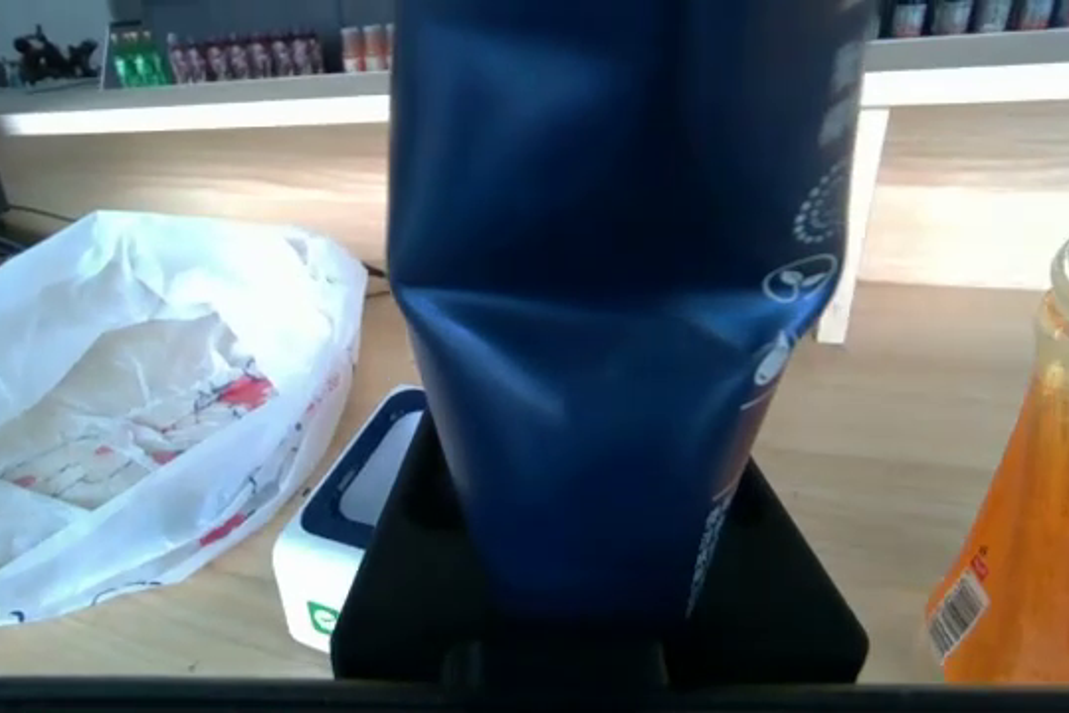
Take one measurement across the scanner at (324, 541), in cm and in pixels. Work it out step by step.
Physical span ≈ 10.5 cm
Opposite edges: (289, 631), (378, 404)
Span in the image = √((378 - 289)² + (631 - 404)²) = 244 px
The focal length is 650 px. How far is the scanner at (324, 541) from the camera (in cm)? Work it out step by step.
Distance from the camera = focal length · physical span / span in the image = 650 · 10.5 / 244 = 28.0 cm
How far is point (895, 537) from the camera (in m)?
0.310
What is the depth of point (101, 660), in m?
0.288
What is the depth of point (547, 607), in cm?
6.7
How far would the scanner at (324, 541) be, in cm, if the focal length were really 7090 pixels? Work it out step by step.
Distance from the camera = focal length · physical span / span in the image = 7090 · 10.5 / 244 = 305.1 cm
